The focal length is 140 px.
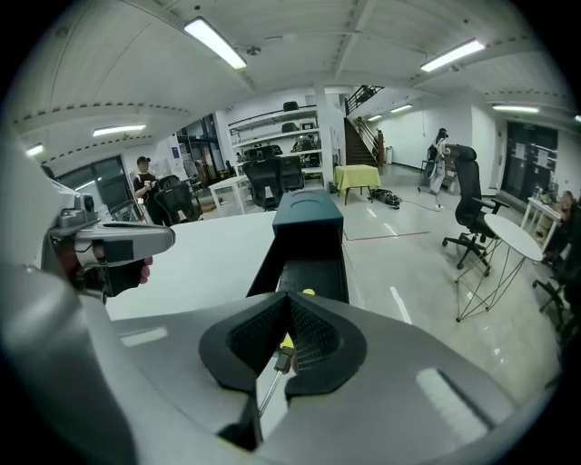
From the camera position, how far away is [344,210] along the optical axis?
2.262 metres

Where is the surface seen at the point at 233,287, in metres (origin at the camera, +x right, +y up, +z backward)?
(-0.114, -0.126, -0.259)

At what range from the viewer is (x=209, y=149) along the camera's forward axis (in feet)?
18.301

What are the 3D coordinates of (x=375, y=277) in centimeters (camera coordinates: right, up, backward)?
(76.9, -45.2, -106.5)

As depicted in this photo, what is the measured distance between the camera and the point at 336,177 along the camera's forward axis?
258.2 cm

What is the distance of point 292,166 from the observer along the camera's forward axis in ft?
7.265

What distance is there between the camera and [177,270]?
12.70 inches

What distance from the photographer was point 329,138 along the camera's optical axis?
2.710 meters

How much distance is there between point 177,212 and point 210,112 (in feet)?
10.371

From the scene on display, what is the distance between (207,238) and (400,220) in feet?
7.698

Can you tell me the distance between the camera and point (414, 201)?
2.164 meters

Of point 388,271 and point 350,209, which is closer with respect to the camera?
point 388,271

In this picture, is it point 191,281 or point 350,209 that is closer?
point 191,281

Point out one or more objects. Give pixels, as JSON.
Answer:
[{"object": "yellow handle", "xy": [287, 344]}]

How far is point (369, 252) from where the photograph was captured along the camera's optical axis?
4.395 feet

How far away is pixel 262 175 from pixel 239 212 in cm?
148.0

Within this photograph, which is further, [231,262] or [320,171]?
[320,171]

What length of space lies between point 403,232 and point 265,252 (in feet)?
6.360
